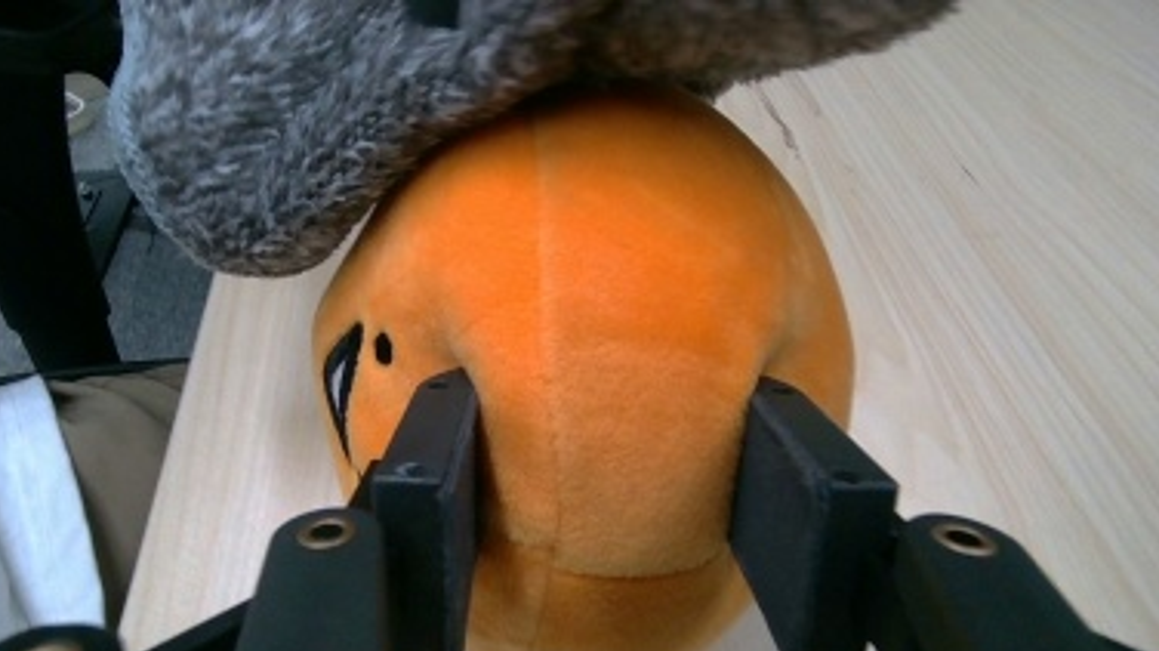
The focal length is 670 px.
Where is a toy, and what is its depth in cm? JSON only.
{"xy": [608, 294], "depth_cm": 8.5}
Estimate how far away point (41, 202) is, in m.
0.383
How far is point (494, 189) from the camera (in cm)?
9.2
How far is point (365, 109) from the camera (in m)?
0.114
